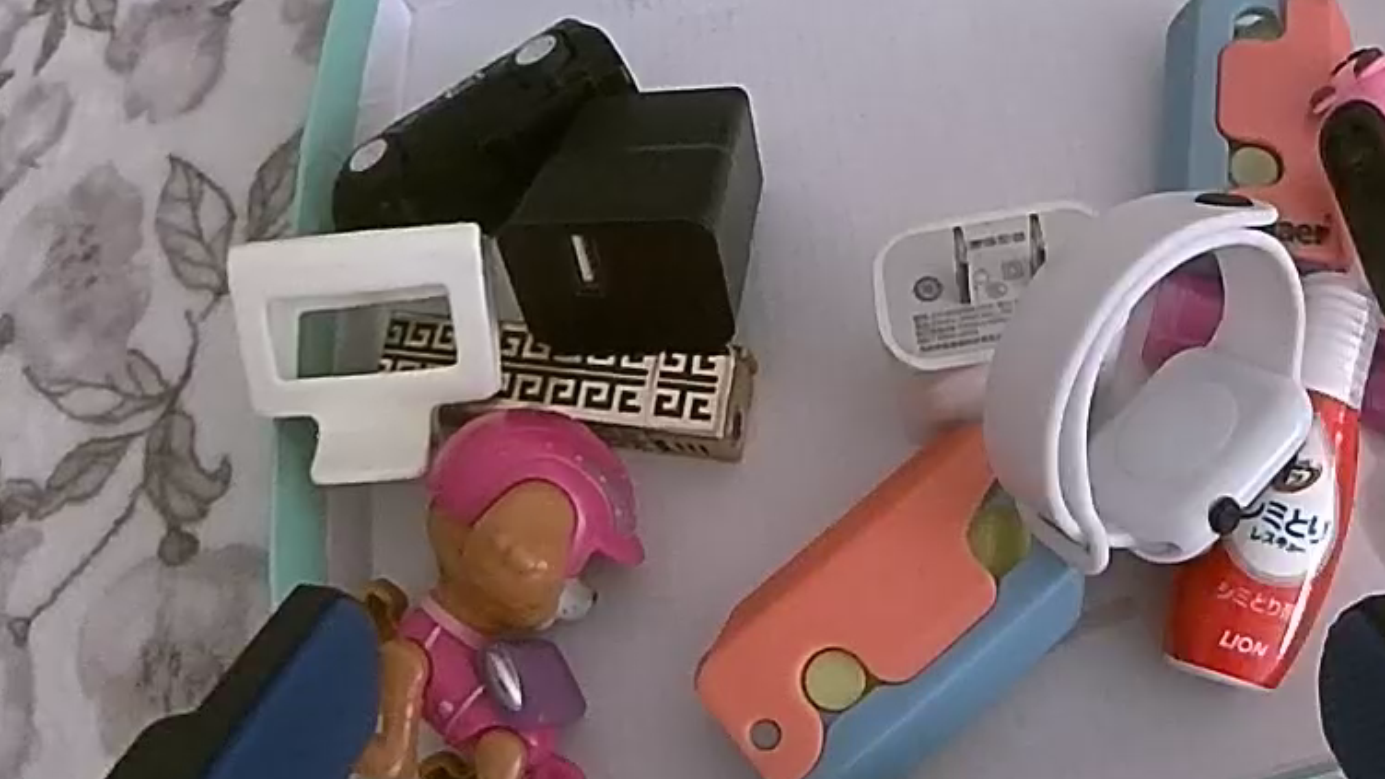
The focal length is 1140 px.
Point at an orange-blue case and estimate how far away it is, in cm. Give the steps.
Pixel: (886, 634)
Opposite edges: (814, 539), (970, 721)
Size in pixels = sqrt((970 - 814)**2 + (721 - 539)**2) = 240 px
Actual size ~ 4.2 cm
Depth = focal length * actual size / size in pixels = 1140 * 4.2 / 240 = 19.9 cm
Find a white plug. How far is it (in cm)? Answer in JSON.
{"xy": [978, 284], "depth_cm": 18.7}
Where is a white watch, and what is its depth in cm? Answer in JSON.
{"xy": [1163, 413], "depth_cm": 18.4}
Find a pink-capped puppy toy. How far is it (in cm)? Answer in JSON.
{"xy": [500, 616], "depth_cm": 18.9}
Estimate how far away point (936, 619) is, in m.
0.183
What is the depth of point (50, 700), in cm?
21.7
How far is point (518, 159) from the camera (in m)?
0.240
